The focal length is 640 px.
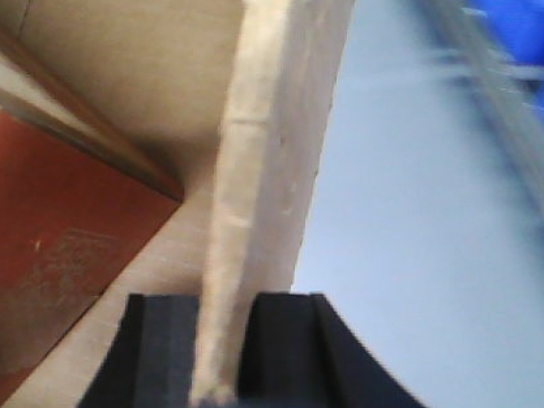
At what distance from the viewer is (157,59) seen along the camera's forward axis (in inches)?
11.51

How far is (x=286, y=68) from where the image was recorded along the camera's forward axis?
3.95 inches

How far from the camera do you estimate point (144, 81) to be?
0.29m

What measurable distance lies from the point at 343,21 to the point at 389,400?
0.411ft

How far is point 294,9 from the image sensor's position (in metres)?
0.10

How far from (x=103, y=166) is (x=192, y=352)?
4.60 inches

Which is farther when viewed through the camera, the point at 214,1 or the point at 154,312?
the point at 214,1

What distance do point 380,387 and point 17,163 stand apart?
11.5 centimetres

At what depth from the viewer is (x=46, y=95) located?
17.9 centimetres

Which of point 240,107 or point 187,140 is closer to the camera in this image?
point 240,107

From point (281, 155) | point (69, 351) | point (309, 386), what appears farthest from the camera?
point (69, 351)

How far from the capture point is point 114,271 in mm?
260

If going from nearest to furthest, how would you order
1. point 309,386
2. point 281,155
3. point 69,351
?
point 309,386 < point 281,155 < point 69,351

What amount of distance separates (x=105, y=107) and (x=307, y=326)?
8.32 inches

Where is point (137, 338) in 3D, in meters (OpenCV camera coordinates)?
(-0.020, 0.020, 0.097)

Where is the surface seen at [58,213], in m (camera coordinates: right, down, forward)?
(-0.065, 0.003, 0.193)

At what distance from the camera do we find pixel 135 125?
28.3 cm

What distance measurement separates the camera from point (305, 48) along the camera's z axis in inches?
4.60

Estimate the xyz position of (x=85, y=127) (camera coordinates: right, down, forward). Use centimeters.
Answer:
(-5.5, -2.3, 18.8)

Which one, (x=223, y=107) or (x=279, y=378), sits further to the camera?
(x=223, y=107)

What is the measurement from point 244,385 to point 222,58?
214mm

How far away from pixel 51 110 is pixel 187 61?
0.419 ft

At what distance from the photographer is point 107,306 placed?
0.27 metres
